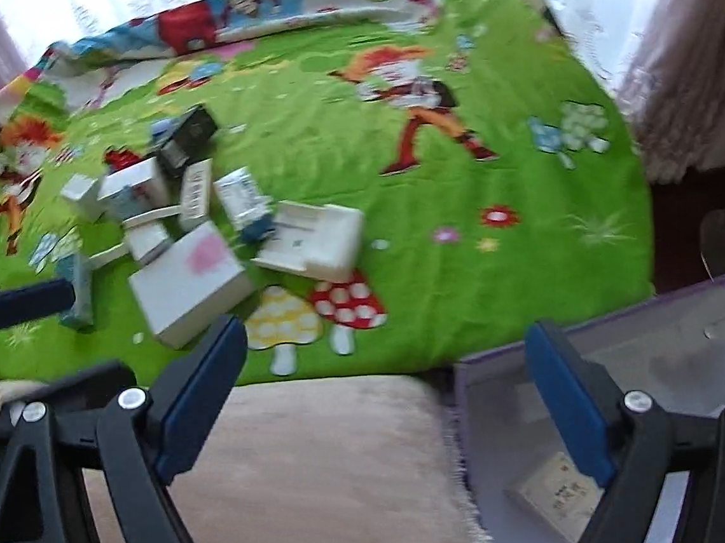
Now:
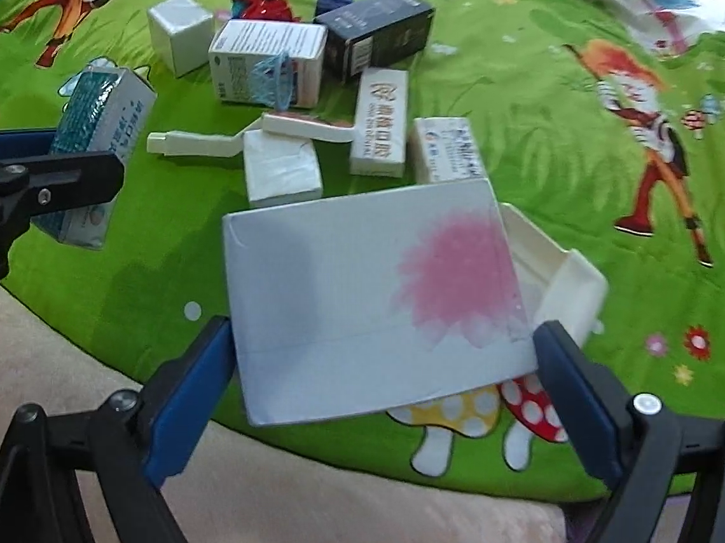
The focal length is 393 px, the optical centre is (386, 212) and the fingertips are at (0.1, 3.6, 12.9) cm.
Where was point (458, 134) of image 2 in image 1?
[239, 178]
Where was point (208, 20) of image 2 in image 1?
[96, 182]
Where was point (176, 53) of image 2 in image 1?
[87, 211]
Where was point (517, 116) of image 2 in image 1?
[293, 144]
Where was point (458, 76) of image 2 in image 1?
[248, 141]
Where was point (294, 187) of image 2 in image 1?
[151, 247]
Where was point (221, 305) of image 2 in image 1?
[147, 327]
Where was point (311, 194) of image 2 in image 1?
[163, 249]
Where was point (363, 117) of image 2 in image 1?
[185, 197]
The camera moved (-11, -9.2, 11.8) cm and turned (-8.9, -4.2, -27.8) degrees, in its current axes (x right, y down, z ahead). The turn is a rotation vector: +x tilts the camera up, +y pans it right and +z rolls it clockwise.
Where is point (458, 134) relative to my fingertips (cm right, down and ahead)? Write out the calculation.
Match in image 1: (239, 178)
Lens distortion: too large to triangulate
Depth ≈ 22.2 cm
Right of the camera ≈ 4.2 cm
Down from the camera ≈ -4.5 cm
From the fingertips = (right, down, depth) - fingertips = (4.2, -4.5, 22.2) - (0.1, 3.6, 12.9) = (4.1, -8.1, 9.3) cm
Would closing now pinch that exact spot? no
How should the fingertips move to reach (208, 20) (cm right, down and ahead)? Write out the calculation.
Match in image 1: (96, 182)
Lens distortion: too large to triangulate
Depth ≈ 22.2 cm
Right of the camera ≈ -12.0 cm
Down from the camera ≈ -13.0 cm
From the fingertips = (right, down, depth) - fingertips = (-12.0, -13.0, 22.2) - (0.1, 3.6, 12.9) = (-12.1, -16.6, 9.3) cm
Would closing now pinch that exact spot? no
